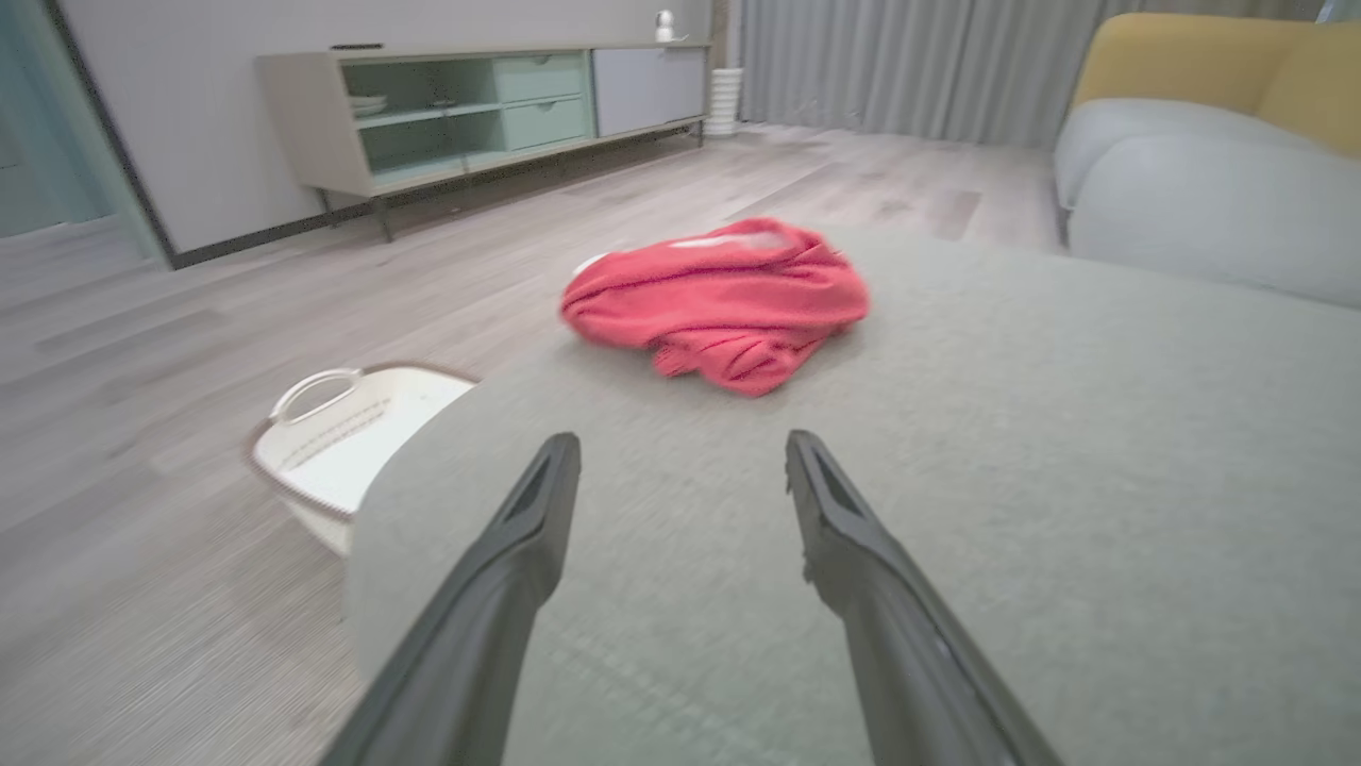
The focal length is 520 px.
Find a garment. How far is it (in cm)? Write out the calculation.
Location: (724, 298)
Opposite edges: (603, 344), (863, 280)
Span in the image = √((863 - 603)² + (344 - 280)²) = 268 px
Actual span ≈ 14.3 cm
Depth = focal length × actual span / span in the image = 520 × 14.3 / 268 = 27.7 cm
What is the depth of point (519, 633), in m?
0.07
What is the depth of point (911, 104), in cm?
313.6
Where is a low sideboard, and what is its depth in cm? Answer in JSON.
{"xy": [480, 112], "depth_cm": 166.8}
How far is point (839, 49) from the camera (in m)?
3.18
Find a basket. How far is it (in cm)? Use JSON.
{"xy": [340, 442], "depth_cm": 67.9}
